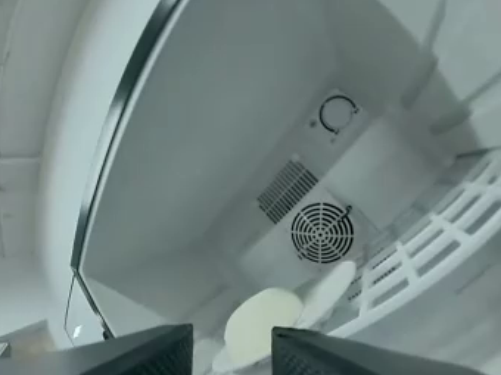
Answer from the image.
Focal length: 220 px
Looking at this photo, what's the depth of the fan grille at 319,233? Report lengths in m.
Approx. 0.270 m.
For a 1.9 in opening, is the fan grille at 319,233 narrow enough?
No.
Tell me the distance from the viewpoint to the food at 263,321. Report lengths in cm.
Approx. 17.5 cm.
